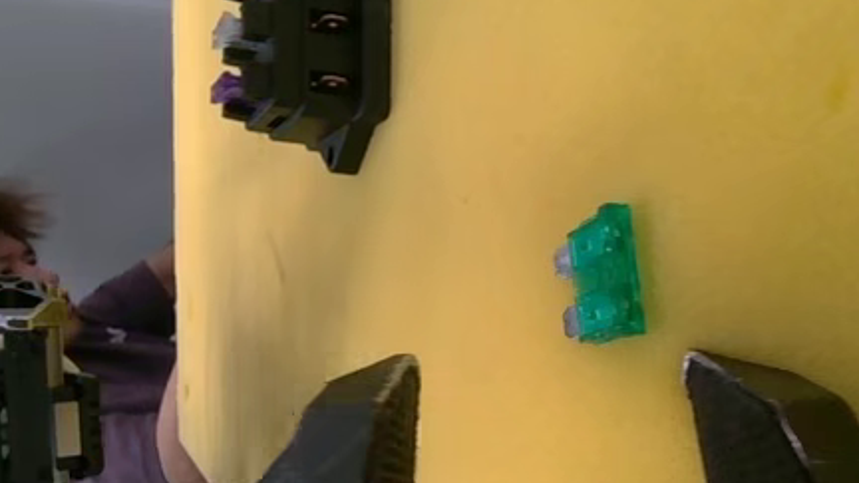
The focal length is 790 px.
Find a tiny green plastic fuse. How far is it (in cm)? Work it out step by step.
Location: (597, 259)
Edges: (590, 220), (608, 340)
Apparent span = √((608 − 590)² + (340 − 220)²) = 121 px
True span ≈ 1.7 cm
Distance from the camera = focal length × true span / apparent span = 790 × 1.7 / 121 = 11.1 cm
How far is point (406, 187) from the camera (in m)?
0.18
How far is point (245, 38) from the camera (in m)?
0.19
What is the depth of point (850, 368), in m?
0.08
